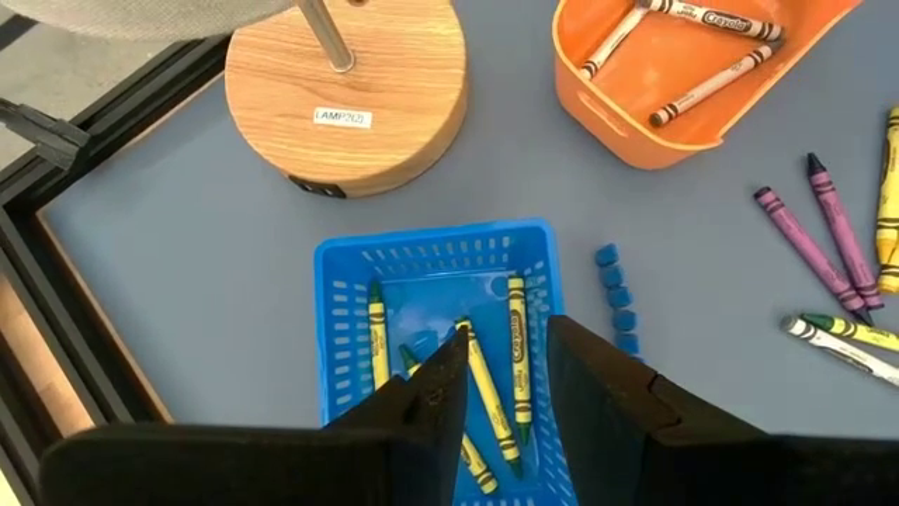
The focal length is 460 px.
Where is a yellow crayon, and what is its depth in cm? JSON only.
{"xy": [516, 281], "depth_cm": 25.1}
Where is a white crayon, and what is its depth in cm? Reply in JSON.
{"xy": [763, 30], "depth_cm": 26.3}
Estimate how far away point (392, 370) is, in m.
0.26
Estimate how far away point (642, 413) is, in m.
0.06
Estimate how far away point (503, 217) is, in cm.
26.9
